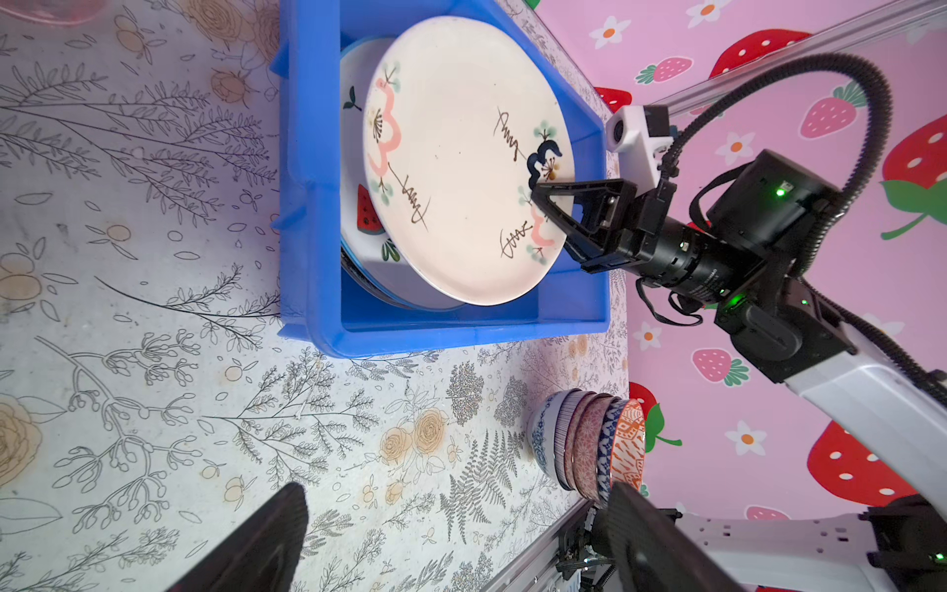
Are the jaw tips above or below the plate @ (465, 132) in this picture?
Below

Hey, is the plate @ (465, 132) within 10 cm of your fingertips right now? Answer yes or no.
No

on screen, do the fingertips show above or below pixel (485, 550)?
Above

